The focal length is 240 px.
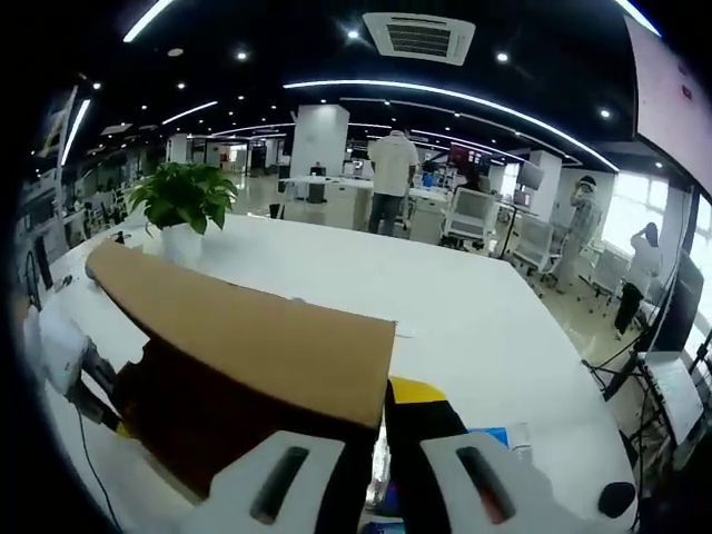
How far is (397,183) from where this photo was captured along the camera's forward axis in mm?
2444

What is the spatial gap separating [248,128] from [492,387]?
6954 mm

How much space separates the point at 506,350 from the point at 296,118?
6.059 metres

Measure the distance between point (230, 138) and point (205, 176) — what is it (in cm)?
645.7

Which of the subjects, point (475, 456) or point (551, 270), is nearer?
point (475, 456)

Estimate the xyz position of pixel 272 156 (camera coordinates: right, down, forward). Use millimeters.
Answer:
(-2634, -2997, 5153)

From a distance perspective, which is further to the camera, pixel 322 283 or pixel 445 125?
pixel 445 125

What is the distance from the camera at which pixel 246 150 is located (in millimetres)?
4980

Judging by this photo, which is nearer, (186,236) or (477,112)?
(186,236)

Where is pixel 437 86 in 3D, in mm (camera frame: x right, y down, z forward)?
(1033, -3003, 2816)

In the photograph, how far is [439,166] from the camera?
5.289 metres

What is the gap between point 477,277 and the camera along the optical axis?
0.733 meters

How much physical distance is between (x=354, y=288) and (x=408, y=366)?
10.15 inches

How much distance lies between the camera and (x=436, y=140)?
5.420m

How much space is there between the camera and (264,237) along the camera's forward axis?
0.806 m

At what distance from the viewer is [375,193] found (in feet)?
8.507

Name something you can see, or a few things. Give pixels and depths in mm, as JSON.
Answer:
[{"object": "green plant", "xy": [185, 200], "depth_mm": 460}]

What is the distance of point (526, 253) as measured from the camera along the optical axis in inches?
92.13
